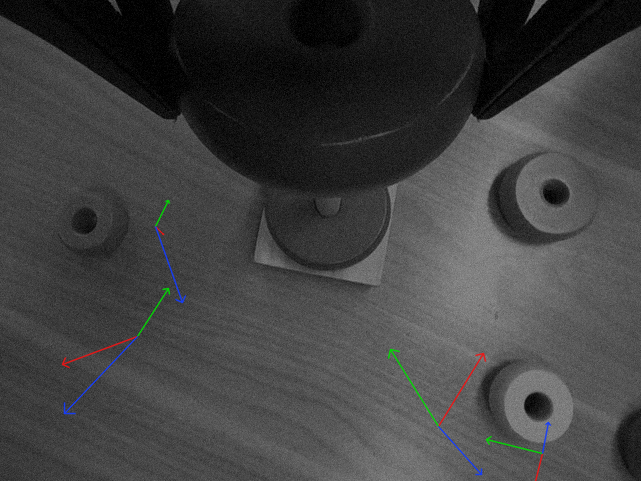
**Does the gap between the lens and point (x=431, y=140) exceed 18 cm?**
no

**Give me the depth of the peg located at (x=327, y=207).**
approx. 22.6 cm

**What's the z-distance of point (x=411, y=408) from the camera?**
approx. 25.4 cm

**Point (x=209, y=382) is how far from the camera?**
approx. 25.7 cm

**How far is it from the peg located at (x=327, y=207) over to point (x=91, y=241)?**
approx. 15.8 cm

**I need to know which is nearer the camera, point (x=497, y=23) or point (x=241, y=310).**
point (x=497, y=23)

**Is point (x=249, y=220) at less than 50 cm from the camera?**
yes

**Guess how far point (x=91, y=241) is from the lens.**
approx. 25.2 cm

